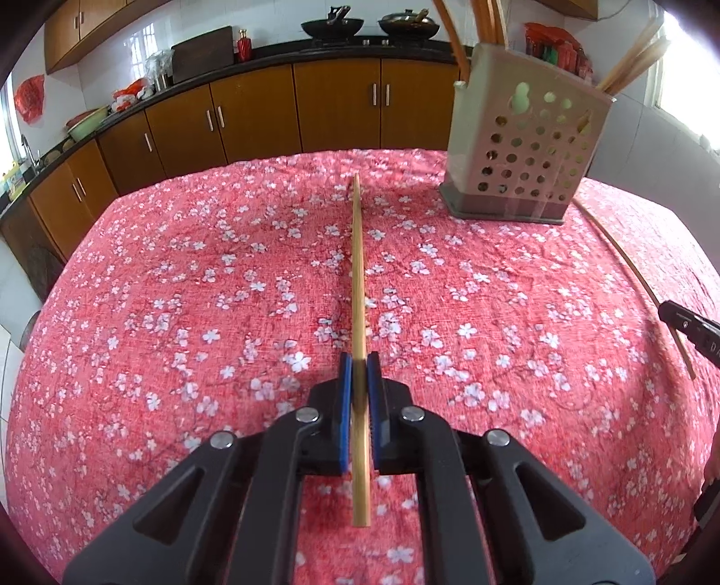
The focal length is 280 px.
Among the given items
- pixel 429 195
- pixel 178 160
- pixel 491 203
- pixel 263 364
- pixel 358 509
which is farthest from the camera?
pixel 178 160

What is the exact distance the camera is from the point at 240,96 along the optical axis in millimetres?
896

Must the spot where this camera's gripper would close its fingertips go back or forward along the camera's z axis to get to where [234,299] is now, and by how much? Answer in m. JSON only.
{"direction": "forward", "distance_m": 0.029}

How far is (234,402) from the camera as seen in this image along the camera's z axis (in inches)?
4.69

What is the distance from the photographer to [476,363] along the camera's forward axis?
131mm

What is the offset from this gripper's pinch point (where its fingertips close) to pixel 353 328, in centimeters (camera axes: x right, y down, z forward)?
(-0.3, -1.7, 0.9)

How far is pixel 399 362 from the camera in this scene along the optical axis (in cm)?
13.4

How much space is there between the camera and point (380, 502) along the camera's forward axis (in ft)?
0.298

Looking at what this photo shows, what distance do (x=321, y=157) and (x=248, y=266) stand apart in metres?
0.177

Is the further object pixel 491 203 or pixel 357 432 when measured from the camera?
pixel 491 203

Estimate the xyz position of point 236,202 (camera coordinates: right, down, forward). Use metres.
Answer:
(-0.115, -0.086, 0.232)

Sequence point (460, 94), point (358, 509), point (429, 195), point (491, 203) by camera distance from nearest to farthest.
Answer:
point (358, 509)
point (460, 94)
point (491, 203)
point (429, 195)

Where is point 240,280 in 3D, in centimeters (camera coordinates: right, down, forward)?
(-7.8, -0.9, 17.1)

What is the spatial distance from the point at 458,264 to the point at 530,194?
0.103m

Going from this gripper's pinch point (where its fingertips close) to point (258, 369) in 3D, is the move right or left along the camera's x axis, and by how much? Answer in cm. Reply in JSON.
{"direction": "left", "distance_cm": 5.1}

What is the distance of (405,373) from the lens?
13.0 centimetres

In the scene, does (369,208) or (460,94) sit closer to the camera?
(460,94)

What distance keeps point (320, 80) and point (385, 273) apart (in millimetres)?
1176

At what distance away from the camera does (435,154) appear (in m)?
0.291

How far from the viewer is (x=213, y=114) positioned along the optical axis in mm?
930

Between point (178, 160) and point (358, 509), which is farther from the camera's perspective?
point (178, 160)

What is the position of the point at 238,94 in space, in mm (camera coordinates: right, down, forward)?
(-526, -870, 887)

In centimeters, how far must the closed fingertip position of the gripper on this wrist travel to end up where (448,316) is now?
5.9

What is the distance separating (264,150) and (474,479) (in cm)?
138.4

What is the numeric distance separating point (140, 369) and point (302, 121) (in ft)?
4.093

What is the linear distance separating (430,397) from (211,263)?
0.558ft

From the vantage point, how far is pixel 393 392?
3.65 inches
